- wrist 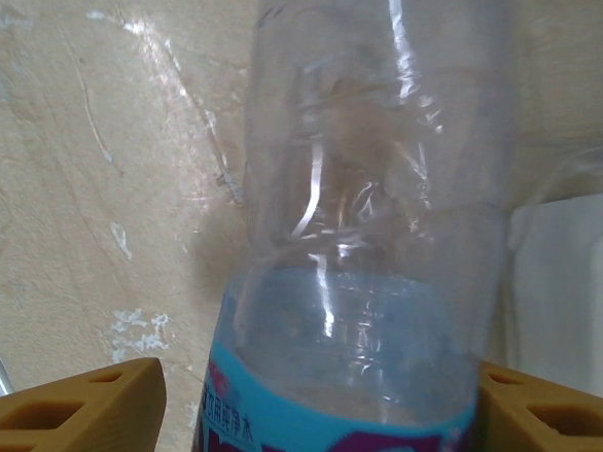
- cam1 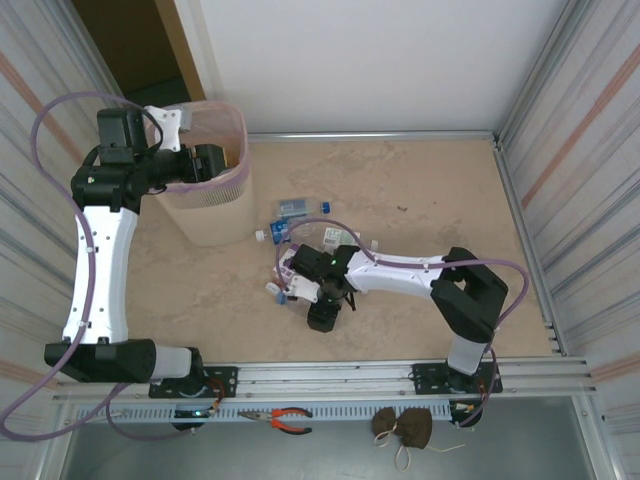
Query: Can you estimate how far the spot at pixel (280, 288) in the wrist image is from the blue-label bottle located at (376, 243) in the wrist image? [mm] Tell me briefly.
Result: It's about 39 millimetres.
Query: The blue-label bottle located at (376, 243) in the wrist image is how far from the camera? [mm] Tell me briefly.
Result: The blue-label bottle located at (376, 243) in the wrist image sits about 105 millimetres away.
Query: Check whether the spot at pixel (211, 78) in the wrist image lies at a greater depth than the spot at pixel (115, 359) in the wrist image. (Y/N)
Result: N
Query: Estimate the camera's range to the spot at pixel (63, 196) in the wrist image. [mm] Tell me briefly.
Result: About 119 millimetres from the camera.
